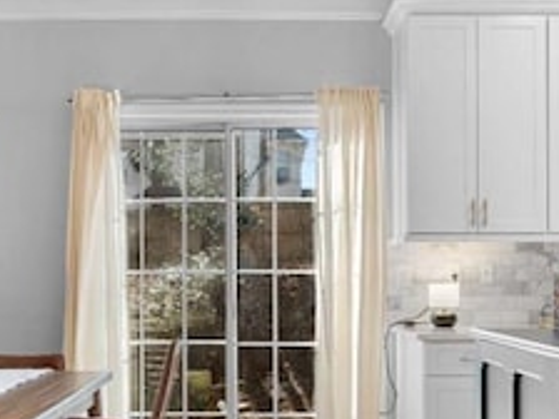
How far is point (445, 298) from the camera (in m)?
4.199
